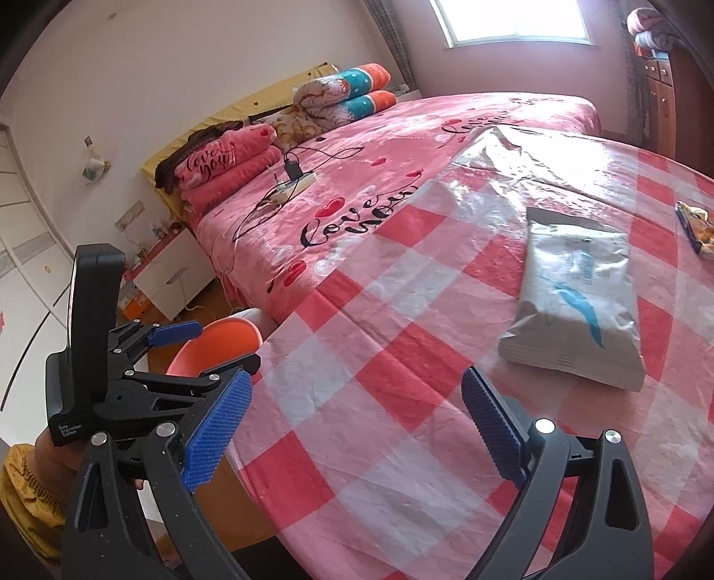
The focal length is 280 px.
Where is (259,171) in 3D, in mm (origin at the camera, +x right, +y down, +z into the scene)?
(-593, -734, 1443)

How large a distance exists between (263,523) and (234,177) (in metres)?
1.63

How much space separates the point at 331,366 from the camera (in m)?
0.19

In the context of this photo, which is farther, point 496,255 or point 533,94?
point 533,94

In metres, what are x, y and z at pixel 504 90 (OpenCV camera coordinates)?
(1.340, -1.884, 1.732)

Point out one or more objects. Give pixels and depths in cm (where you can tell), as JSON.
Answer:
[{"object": "yellow sleeve", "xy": [31, 491]}, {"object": "small colourful wrapper", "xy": [696, 228]}, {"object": "silver-grey packet", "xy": [576, 304], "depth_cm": 11.9}, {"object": "red-and-white checked tablecloth", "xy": [402, 357], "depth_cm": 17.2}]

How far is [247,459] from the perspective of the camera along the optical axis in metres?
0.16

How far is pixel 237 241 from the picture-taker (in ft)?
2.51

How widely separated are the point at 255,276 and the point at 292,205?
0.30 metres

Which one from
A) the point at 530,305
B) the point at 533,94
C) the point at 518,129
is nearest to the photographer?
the point at 530,305

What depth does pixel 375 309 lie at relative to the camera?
0.688 ft

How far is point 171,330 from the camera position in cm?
20.9

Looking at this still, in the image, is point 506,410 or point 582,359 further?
point 582,359

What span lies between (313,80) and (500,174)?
186.9 cm

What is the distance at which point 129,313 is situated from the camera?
4.490 ft

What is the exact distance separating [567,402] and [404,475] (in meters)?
0.10

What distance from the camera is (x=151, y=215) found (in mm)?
1542

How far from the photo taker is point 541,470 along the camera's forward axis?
0.157 ft
